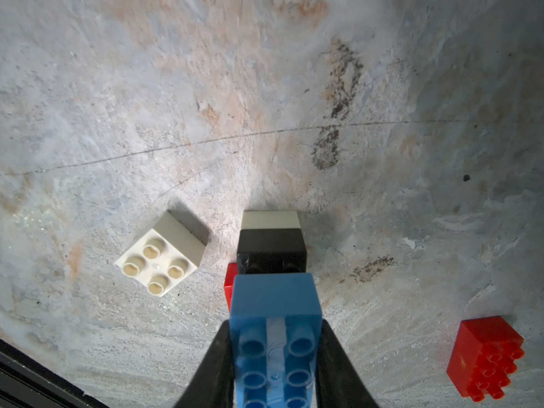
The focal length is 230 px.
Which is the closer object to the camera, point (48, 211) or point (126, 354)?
point (48, 211)

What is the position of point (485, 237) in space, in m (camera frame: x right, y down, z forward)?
(0.143, 0.021, 0.155)

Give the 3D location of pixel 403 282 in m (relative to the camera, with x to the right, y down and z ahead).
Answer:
(0.095, 0.052, 0.166)

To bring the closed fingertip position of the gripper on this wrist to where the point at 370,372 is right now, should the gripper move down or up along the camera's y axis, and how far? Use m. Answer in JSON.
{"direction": "down", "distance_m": 0.090}

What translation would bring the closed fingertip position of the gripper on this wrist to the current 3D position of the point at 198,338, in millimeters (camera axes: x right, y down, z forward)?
(-58, 47, 82)

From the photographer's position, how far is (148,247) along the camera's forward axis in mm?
117

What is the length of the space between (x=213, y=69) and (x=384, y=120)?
0.09 m

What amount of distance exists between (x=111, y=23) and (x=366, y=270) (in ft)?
0.61

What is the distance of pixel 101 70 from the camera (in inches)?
4.03

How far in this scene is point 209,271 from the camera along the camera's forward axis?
15.2 centimetres

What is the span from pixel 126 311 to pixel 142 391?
0.297ft

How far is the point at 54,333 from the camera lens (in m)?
0.17

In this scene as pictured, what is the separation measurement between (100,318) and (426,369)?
0.27 metres

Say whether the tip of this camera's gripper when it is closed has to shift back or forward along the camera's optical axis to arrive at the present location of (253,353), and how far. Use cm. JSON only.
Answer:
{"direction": "back", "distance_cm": 1.8}

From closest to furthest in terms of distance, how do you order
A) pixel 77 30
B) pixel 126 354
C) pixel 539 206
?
pixel 77 30 < pixel 539 206 < pixel 126 354

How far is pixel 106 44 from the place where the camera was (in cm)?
9.8

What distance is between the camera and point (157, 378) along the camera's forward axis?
0.20 metres

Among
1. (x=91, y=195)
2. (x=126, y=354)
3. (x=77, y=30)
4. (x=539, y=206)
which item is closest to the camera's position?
(x=77, y=30)

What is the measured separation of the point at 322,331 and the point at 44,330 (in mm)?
205

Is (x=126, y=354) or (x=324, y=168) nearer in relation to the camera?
(x=324, y=168)

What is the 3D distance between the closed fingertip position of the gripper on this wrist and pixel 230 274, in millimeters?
54

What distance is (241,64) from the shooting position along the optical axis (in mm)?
105

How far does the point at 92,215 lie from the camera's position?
13.1 centimetres

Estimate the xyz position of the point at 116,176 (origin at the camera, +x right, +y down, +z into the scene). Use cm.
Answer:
(-8.4, -1.4, 12.3)

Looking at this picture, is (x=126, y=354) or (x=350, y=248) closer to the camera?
(x=350, y=248)

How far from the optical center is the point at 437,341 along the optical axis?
0.19 metres

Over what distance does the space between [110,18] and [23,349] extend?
0.736ft
